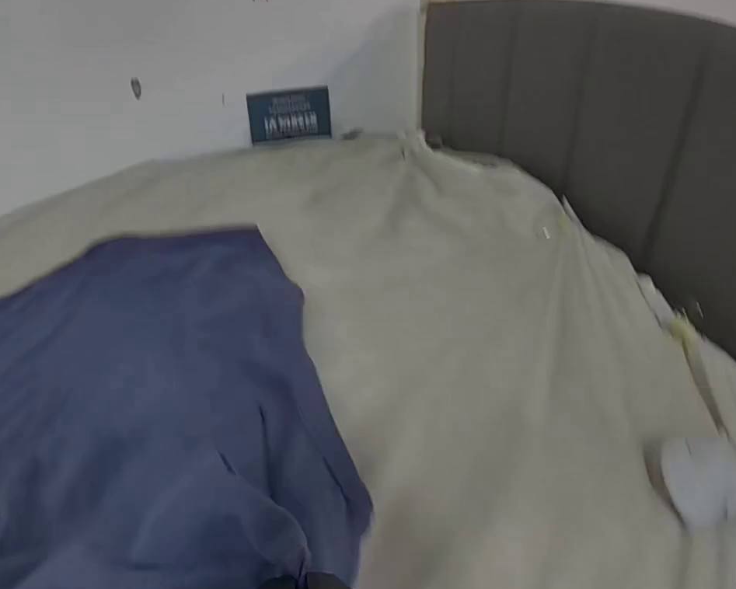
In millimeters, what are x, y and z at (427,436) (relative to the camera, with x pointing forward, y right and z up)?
(258, 38, -85)

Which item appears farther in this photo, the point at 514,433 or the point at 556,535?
the point at 514,433

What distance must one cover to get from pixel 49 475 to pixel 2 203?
883mm

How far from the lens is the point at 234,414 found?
0.815 ft

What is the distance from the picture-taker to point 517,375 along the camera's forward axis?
0.982 feet

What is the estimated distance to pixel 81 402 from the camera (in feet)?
0.828

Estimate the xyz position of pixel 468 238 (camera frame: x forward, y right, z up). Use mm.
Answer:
(468, 107, 62)

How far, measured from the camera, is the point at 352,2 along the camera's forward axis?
83.0 cm

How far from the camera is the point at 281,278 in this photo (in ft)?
1.258

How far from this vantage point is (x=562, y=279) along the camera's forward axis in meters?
0.396

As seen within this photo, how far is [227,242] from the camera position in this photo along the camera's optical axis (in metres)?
0.431

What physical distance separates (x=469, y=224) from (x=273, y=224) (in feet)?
0.730

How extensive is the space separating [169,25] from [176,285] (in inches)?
27.14

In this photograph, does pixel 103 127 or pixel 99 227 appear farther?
pixel 103 127

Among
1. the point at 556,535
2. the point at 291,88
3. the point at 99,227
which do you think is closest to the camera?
the point at 556,535

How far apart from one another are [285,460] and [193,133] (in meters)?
0.839

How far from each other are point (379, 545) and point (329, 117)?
0.919 meters

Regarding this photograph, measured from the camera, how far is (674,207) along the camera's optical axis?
0.367 metres

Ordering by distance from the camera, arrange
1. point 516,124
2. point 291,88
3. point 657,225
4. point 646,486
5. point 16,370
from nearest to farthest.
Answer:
point 646,486 < point 16,370 < point 657,225 < point 516,124 < point 291,88

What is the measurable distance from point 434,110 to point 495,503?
0.767 meters

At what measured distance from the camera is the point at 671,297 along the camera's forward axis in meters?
0.380

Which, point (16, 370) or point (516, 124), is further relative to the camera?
point (516, 124)

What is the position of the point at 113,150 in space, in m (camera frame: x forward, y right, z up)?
(0.812, -0.519, 0.331)
